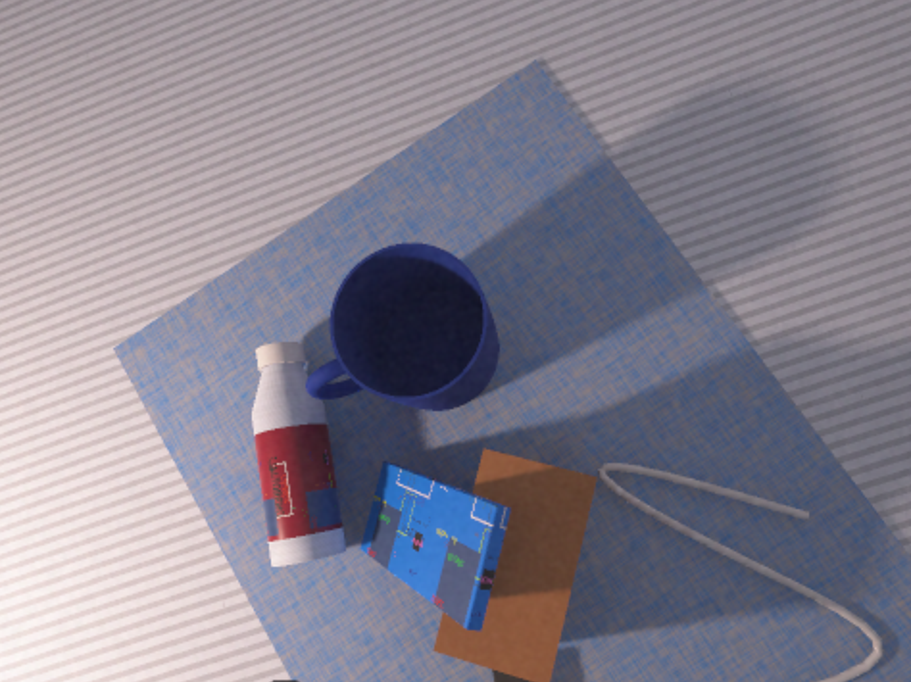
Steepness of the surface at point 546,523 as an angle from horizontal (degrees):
0
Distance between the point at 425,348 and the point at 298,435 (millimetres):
100
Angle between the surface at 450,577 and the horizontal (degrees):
51
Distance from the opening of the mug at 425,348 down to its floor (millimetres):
86
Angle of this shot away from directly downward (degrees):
14
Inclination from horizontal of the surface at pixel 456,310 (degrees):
0
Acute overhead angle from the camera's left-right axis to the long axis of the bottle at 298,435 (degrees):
80
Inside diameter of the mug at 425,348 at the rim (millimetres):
83
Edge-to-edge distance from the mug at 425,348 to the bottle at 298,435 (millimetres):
9
